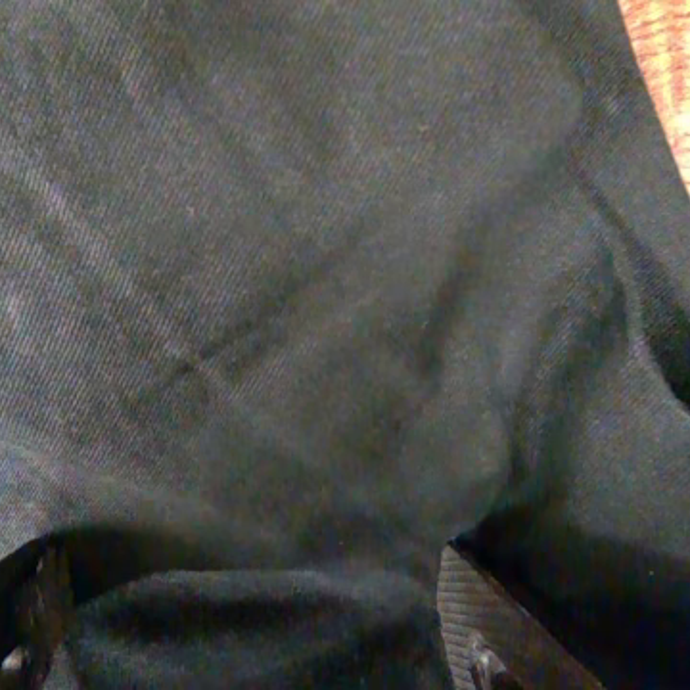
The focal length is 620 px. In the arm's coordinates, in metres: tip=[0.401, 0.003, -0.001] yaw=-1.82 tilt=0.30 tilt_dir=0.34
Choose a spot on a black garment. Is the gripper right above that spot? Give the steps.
Black garment: pixel (229, 276)
Where the gripper would land: (255, 565)
Gap right in the picture ≈ -0.004 m
Gap up in the picture ≈ 0.044 m
Picture right, in the arm's axes = (cos(yaw), sin(yaw)) = (cos(-1.82), sin(-1.82)) = (-0.247, -0.969)
Picture up, in the arm's axes = (-sin(yaw), cos(yaw)) = (0.969, -0.247)
Move = gap right · picture right + gap up · picture up = -0.004 · (-0.247, -0.969) + 0.044 · (0.969, -0.247) = (0.044, -0.007) m
Goal = tip + move = (0.401, 0.003) + (0.044, -0.007) = (0.445, -0.004) m
Distance to move = √(0.044² + (-0.007)²) = 0.045 m
Lined up (within 0.02 m)? 0.045 ≥ 0.02, so no
